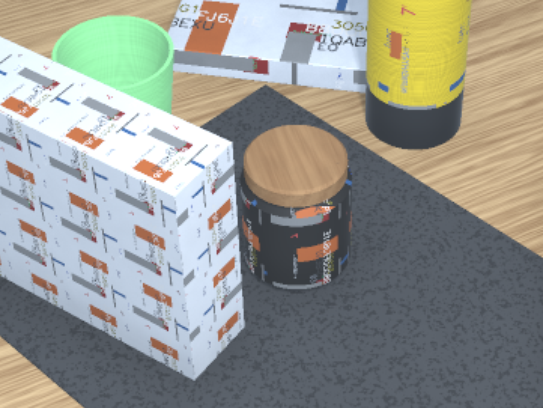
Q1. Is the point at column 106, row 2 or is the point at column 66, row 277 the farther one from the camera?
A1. point at column 106, row 2

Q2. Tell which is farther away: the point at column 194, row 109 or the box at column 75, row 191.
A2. point at column 194, row 109

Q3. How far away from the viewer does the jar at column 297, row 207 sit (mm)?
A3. 920

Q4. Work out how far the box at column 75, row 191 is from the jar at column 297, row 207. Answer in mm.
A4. 146

